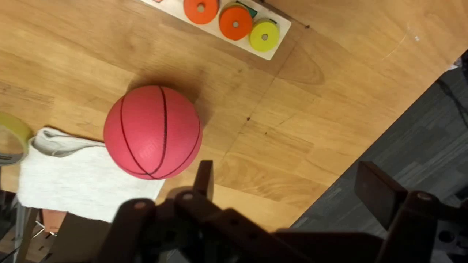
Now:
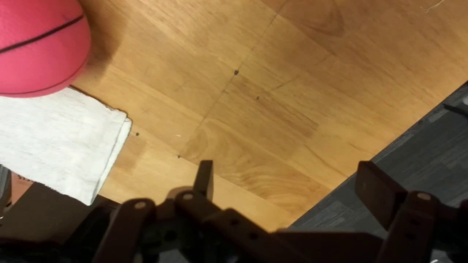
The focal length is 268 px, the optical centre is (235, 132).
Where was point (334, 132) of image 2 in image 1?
[326, 146]
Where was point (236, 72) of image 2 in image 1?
[248, 118]
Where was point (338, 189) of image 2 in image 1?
hidden
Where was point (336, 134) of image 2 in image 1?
[328, 147]
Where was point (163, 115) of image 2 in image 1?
hidden
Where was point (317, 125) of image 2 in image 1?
[313, 144]
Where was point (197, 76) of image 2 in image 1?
[219, 125]
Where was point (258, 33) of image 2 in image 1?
[262, 91]
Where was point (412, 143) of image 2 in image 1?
hidden
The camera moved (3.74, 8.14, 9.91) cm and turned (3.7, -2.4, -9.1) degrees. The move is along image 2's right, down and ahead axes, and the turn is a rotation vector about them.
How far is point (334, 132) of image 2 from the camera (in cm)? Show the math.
Match in image 1: (326, 146)
Lens distortion: small
Corrected for the turn = (326, 146) rotated by (-3.7, 2.4, 9.1) degrees = (335, 179)
Parallax in y = 179 - 132 = 47 px
Pixels from centre = 179 - 132 = 47 px
Depth = (focal length * move down - pixels from centre * move ahead) / parallax = (268 * 8.14 - 47 * 9.91) / 47 = (2181.52 - 465.77) / 47 = 1715.75 / 47 = 36.5 cm
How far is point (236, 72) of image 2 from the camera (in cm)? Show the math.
Match in image 1: (248, 118)
Lens distortion: small
Corrected for the turn = (248, 118) rotated by (-3.7, 2.4, 9.1) degrees = (260, 138)
Parallax in y = 138 - 72 = 66 px
Pixels from centre = 138 - 132 = 6 px
Depth = (focal length * move down - pixels from centre * move ahead) / parallax = (268 * 8.14 - 6 * 9.91) / 66 = (2181.52 - 59.46) / 66 = 2122.06 / 66 = 32.2 cm
